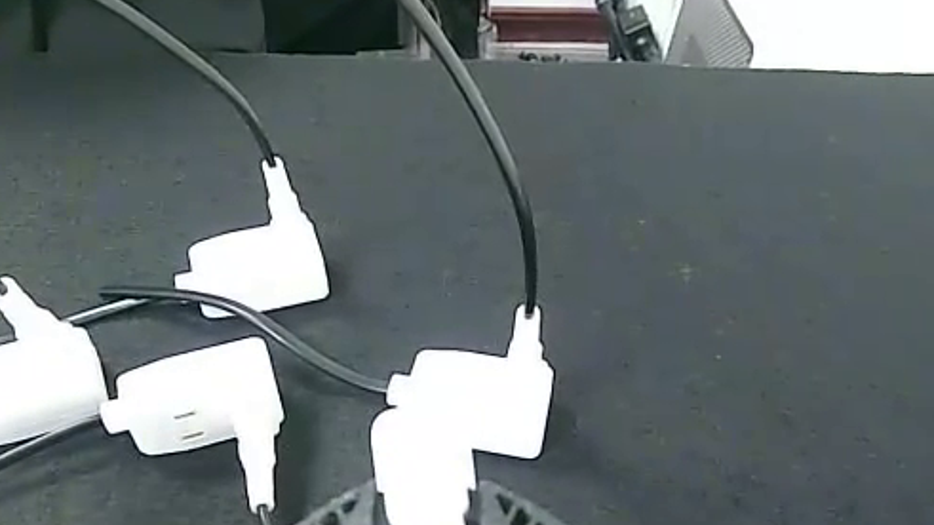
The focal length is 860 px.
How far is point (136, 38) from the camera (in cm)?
41.6
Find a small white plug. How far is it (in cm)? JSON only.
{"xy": [185, 402], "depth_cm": 27.8}
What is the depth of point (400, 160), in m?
0.370
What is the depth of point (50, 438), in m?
0.282
